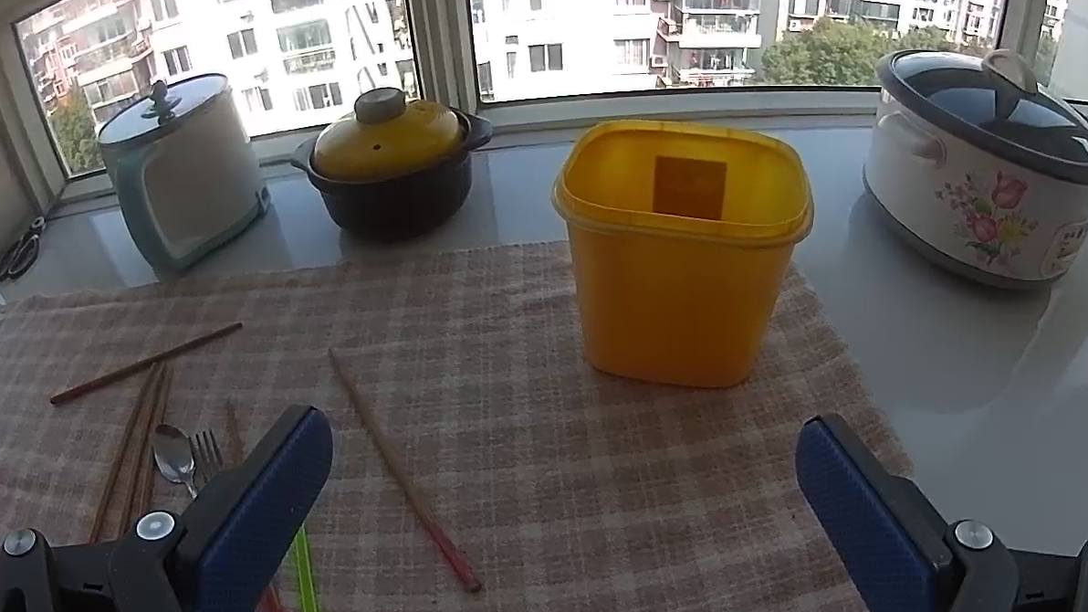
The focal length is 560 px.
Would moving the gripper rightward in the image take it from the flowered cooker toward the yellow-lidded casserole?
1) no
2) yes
1
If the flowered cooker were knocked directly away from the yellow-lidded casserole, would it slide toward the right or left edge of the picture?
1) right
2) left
1
